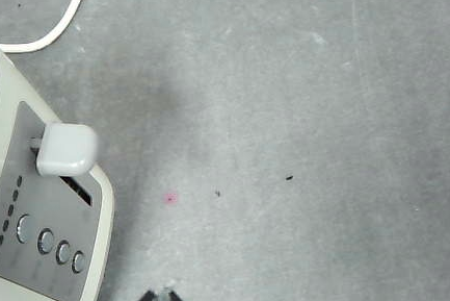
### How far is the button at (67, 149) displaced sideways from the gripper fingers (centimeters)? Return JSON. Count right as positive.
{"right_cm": -5.0}

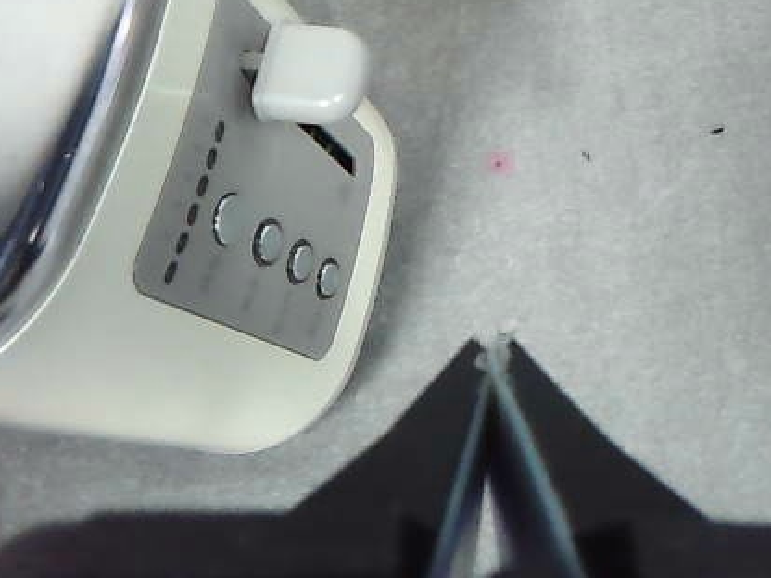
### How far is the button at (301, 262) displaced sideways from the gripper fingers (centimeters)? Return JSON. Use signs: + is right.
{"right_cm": -6.4}

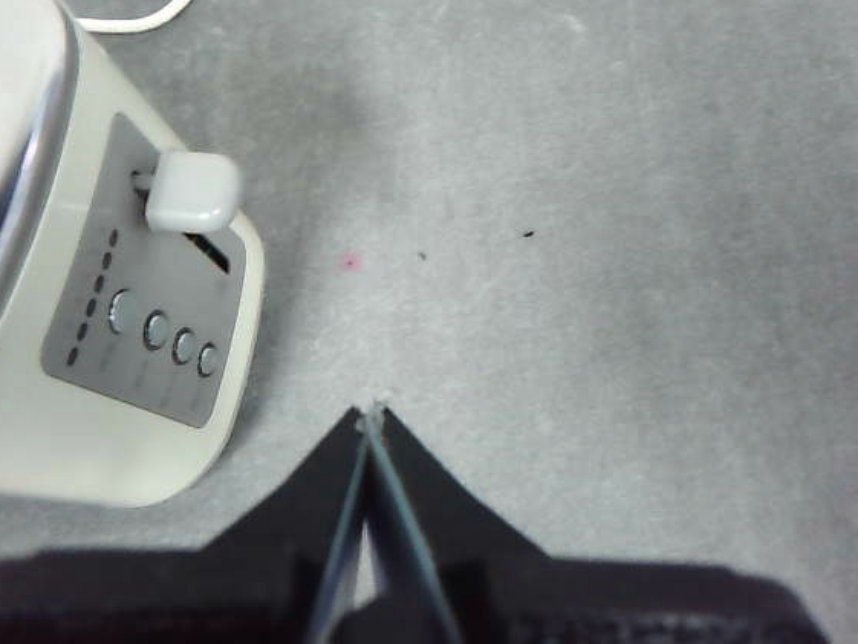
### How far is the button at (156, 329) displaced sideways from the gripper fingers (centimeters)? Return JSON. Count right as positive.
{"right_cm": -7.8}

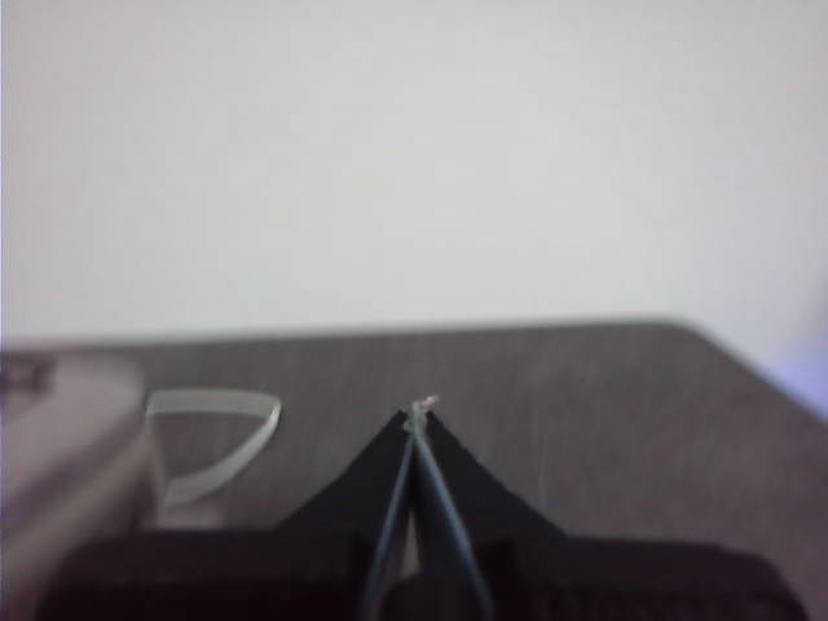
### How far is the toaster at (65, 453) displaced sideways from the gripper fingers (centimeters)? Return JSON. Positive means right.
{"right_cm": -12.5}

